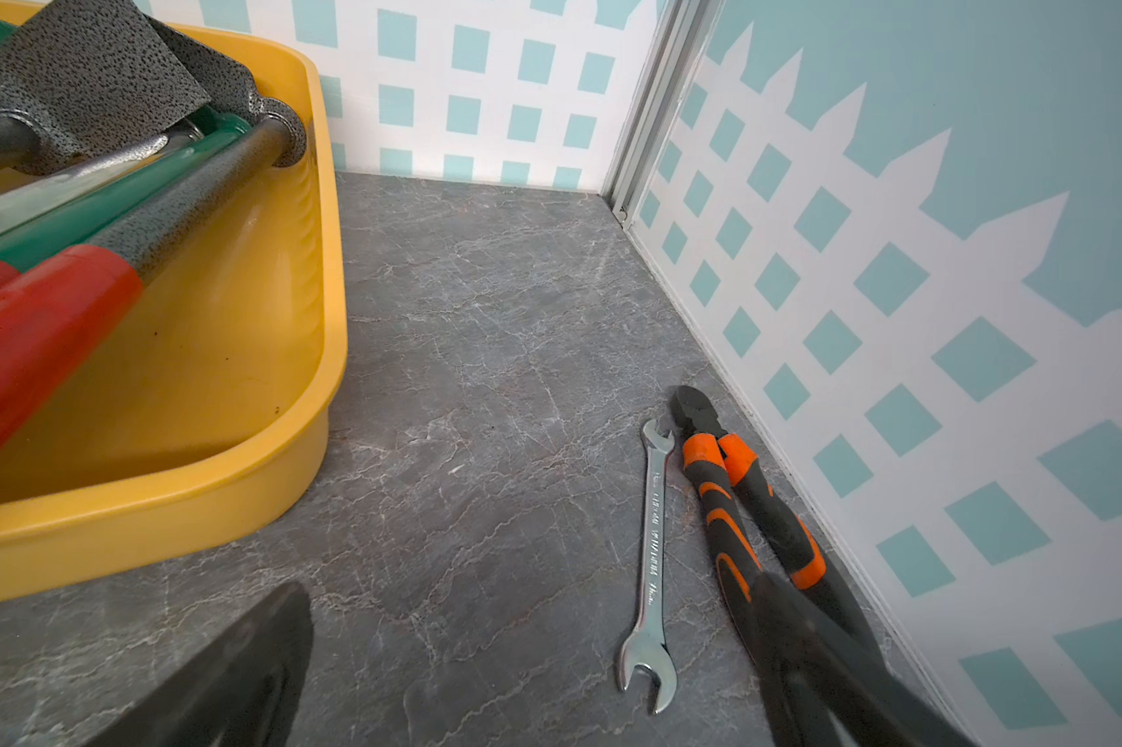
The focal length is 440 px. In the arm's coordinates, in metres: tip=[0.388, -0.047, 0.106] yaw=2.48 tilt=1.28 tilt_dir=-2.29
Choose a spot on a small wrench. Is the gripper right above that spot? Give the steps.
Small wrench: pixel (642, 652)
Where the gripper would land: (473, 716)
Gap right in the image ≈ 0.068 m
Gap up in the image ≈ 0.023 m
Image right, in the arm's axes = (cos(yaw), sin(yaw)) = (cos(2.48), sin(2.48)) = (-0.789, 0.614)
Image up, in the arm's axes = (-sin(yaw), cos(yaw)) = (-0.614, -0.789)
Move = gap right × image right + gap up × image up = 0.068 × (-0.789, 0.614) + 0.023 × (-0.614, -0.789) = (-0.068, 0.024) m
Goal = tip + move = (0.388, -0.047) + (-0.068, 0.024) = (0.320, -0.023) m
Length of the move = √((-0.068)² + 0.024²) = 0.072 m
Lined up (within 0.02 m)? 0.072 ≥ 0.02, so no
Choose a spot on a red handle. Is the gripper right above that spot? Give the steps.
Red handle: pixel (12, 341)
Where the gripper would land: (473, 716)
Gap right in the image ≈ -0.141 m
Gap up in the image ≈ 0.055 m
Image right, in the arm's axes = (cos(yaw), sin(yaw)) = (cos(2.48), sin(2.48)) = (-0.789, 0.614)
Image up, in the arm's axes = (-sin(yaw), cos(yaw)) = (-0.614, -0.789)
Move = gap right × image right + gap up × image up = -0.141 × (-0.789, 0.614) + 0.055 × (-0.614, -0.789) = (0.077, -0.130) m
Goal = tip + move = (0.388, -0.047) + (0.077, -0.130) = (0.465, -0.177) m
Length of the move = √(0.077² + (-0.130)²) = 0.151 m
Lined up (within 0.02 m)? 0.151 ≥ 0.02, so no
